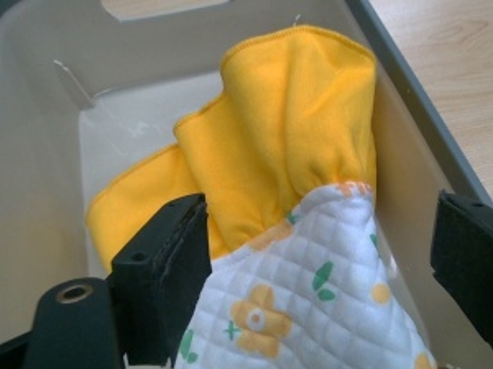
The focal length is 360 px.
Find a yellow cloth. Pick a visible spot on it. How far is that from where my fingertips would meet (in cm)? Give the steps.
Where the fingertips would meet: pixel (314, 220), depth ≈ 11.4 cm
Yellow cloth: pixel (275, 141), depth ≈ 14.8 cm
Forward = object depth - fingertip depth = 14.8 - 11.4 = 3.4 cm
Right of the fingertips ≈ -1.3 cm
Down from the fingertips ≈ -3.0 cm
Straight-line distance = √(forward² + right² + down²) = √(3.4² + (-1.3)² + (-3.0)²) = 4.7 cm
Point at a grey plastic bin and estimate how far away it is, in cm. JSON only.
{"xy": [59, 63], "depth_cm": 22.3}
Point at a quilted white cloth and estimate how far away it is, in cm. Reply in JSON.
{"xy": [303, 327], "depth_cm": 14.0}
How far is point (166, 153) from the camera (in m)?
0.19
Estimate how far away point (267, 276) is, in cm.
15.5
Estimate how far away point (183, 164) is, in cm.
19.3
